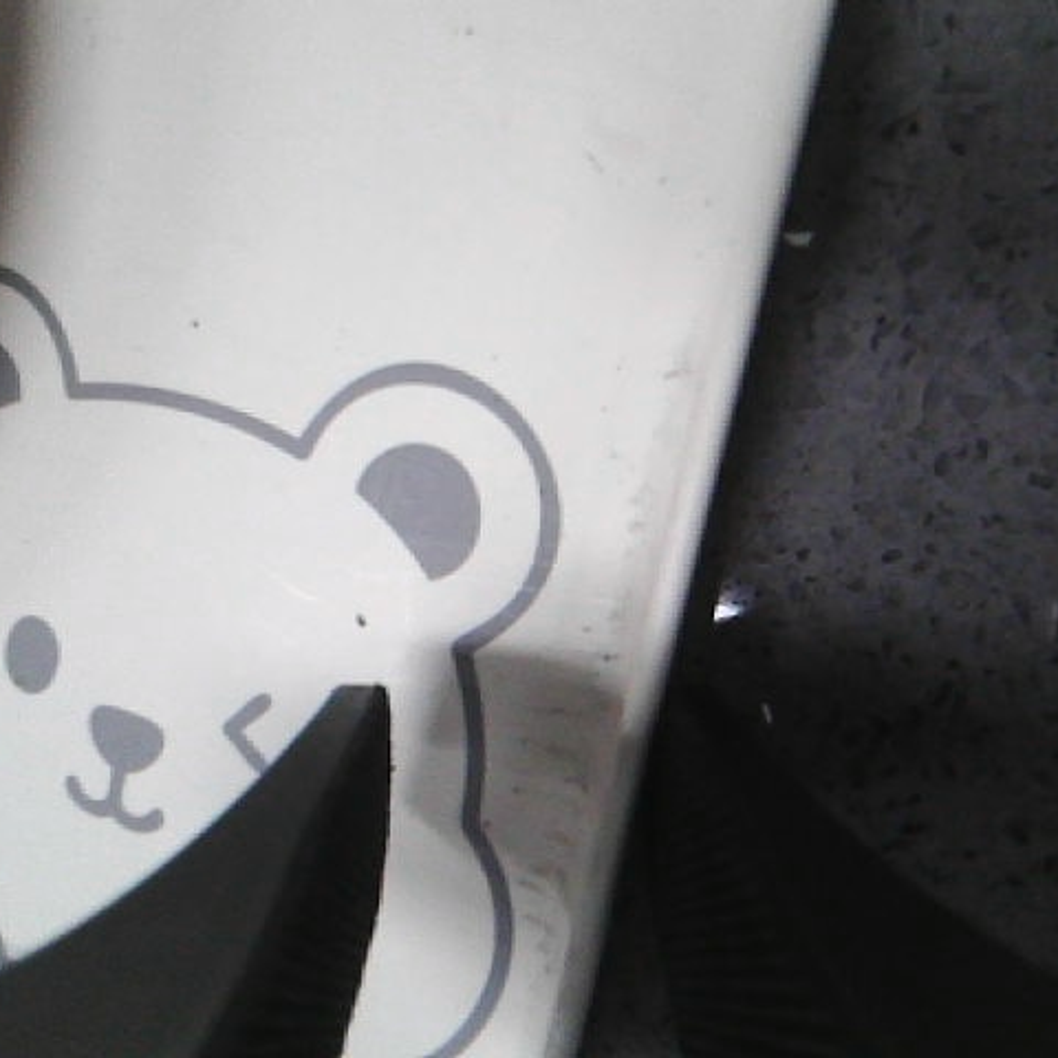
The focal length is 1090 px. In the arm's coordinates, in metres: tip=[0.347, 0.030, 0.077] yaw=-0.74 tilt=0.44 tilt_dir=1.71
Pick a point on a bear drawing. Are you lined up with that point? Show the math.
Bear drawing: pixel (111, 618)
Spot straight below the gripper: (549, 747)
Gap right in the picture ≈ -0.061 m
Gap up in the picture ≈ 0.009 m
Picture right, in the arm's axes = (cos(yaw), sin(yaw)) = (cos(-0.74), sin(-0.74)) = (0.738, -0.674)
Picture up, in the arm's axes = (-sin(yaw), cos(yaw)) = (0.674, 0.738)
Move = gap right × picture right + gap up × picture up = -0.061 × (0.738, -0.674) + 0.009 × (0.674, 0.738) = (-0.039, 0.048) m
New position = tip + move = (0.347, 0.030) + (-0.039, 0.048) = (0.308, 0.078) m
Distance to move = √((-0.039)² + 0.048²) = 0.062 m
Lined up (within 0.02 m)? 0.062 ≥ 0.02, so no
